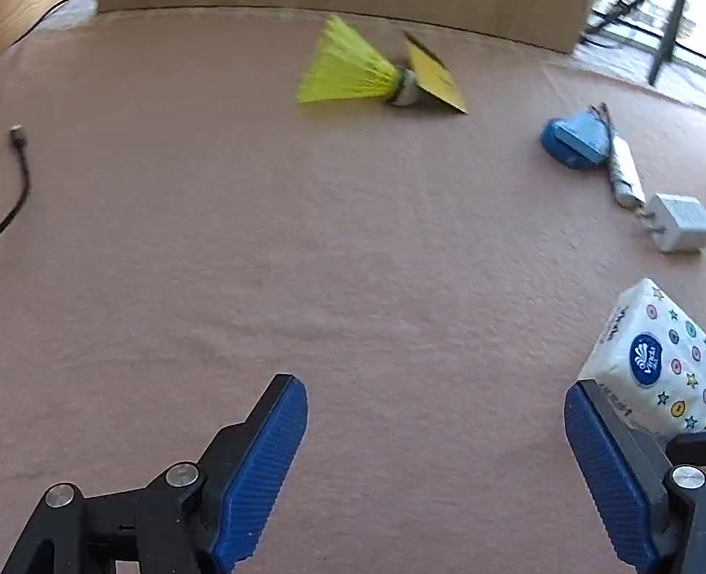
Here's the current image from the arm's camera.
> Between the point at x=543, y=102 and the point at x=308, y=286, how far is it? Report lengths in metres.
0.275
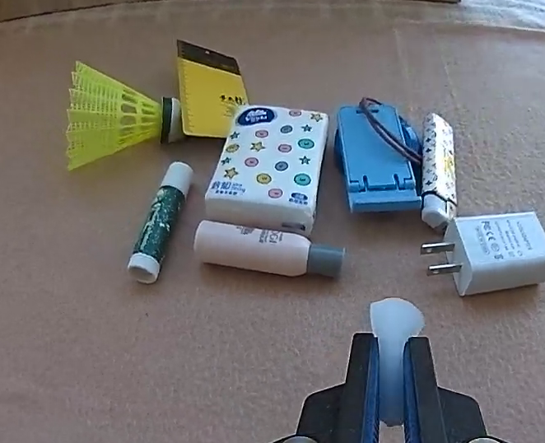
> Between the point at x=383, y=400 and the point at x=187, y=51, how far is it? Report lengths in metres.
0.287
